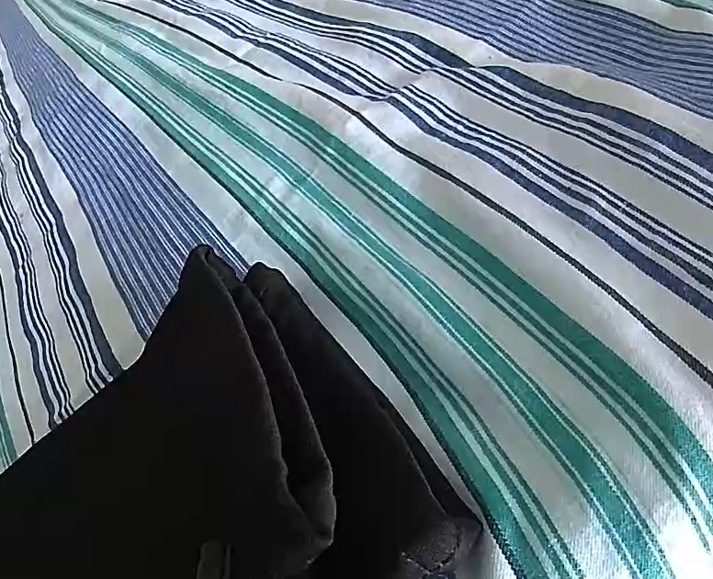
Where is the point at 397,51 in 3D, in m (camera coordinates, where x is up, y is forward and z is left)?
(0.114, 0.253, -0.023)

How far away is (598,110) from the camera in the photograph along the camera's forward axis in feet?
0.590

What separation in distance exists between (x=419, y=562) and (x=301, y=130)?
0.193 metres

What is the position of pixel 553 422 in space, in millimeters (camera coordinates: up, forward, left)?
(-29, 127, -48)

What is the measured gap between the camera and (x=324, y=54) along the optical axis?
27.8 cm

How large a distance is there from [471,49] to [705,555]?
213 millimetres

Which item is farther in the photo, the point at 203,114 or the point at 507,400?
the point at 203,114

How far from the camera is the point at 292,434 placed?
0.137 metres

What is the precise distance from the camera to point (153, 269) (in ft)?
0.790

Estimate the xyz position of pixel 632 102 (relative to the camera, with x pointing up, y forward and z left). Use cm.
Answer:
(6.8, 17.3, -9.7)

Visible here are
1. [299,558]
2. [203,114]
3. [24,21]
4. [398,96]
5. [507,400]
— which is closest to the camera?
[299,558]

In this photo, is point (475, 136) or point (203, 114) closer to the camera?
point (475, 136)

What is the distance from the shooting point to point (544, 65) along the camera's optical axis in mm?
209

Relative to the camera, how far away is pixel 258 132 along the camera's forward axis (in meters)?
0.265

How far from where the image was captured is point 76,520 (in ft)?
0.593

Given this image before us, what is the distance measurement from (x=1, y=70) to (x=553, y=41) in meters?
0.673

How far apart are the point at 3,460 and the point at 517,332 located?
232mm

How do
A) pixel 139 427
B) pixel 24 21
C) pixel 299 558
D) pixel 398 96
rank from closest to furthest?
pixel 299 558 < pixel 139 427 < pixel 398 96 < pixel 24 21

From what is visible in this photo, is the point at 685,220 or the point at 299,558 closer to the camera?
the point at 299,558

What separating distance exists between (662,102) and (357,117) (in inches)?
4.88

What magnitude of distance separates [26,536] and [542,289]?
0.213 metres

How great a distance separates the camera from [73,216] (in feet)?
1.012

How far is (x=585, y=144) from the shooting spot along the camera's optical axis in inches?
6.84
